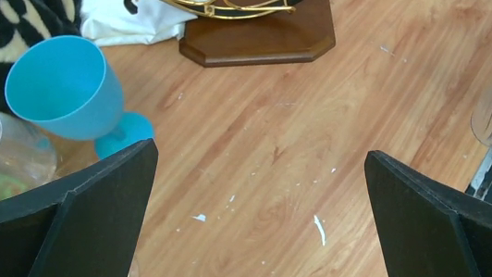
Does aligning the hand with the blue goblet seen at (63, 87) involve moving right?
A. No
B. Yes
A
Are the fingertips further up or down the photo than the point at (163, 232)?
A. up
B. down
A
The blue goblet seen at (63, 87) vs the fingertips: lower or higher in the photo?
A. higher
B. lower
A
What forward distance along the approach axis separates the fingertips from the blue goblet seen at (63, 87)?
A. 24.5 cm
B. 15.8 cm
B
